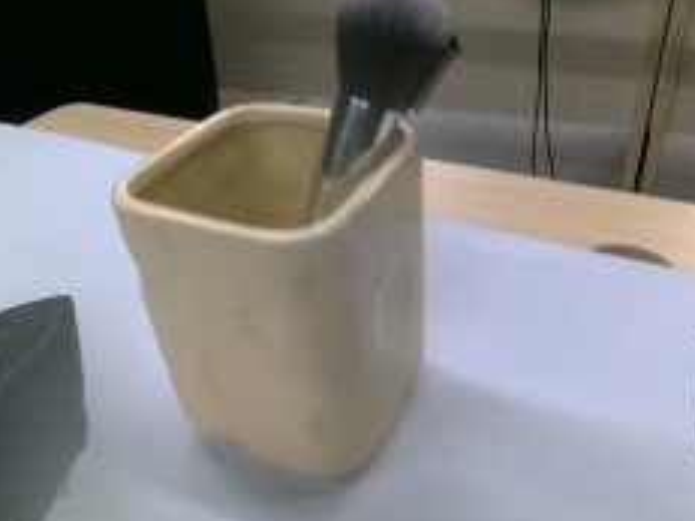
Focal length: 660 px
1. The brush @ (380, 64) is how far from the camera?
~7.7 inches
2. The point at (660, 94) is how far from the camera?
~51.1 inches
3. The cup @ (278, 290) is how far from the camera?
~7.1 inches
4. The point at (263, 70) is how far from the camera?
~65.7 inches
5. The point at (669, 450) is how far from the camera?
~9.2 inches
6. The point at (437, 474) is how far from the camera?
~9.2 inches
